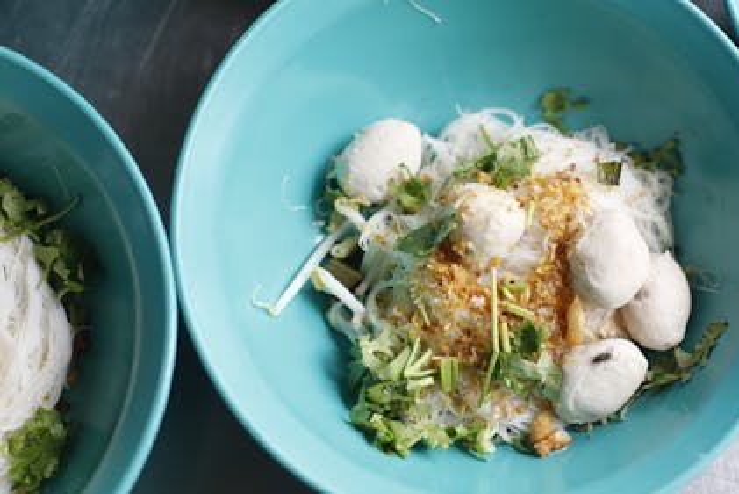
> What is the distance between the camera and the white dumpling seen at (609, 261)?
About 40.6 centimeters.
